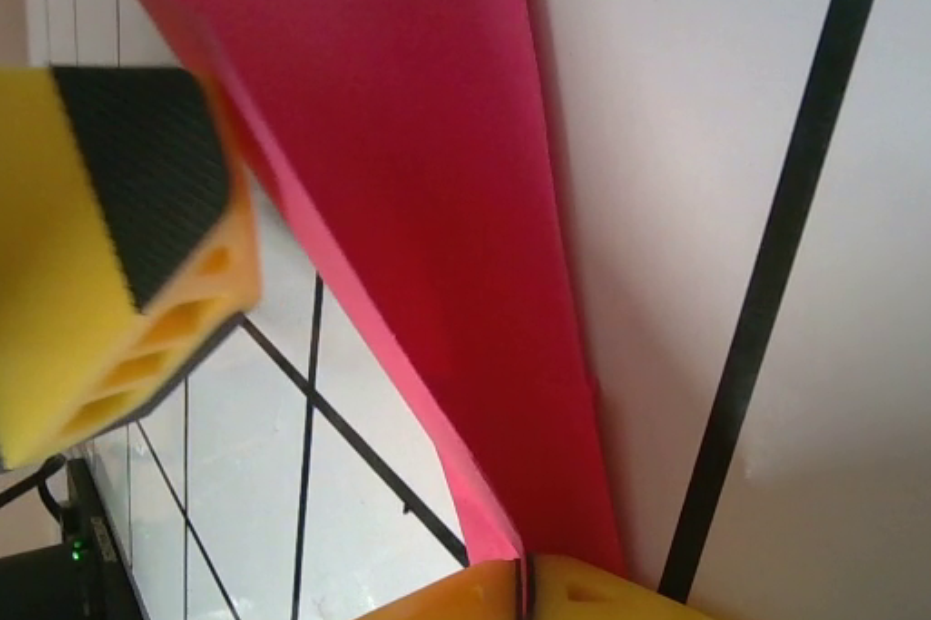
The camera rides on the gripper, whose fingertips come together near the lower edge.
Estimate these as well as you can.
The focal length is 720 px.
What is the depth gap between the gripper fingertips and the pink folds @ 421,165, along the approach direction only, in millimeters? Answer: ~20 mm
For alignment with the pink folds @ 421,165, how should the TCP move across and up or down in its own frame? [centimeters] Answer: 1.3 cm to the left, then 5.2 cm up
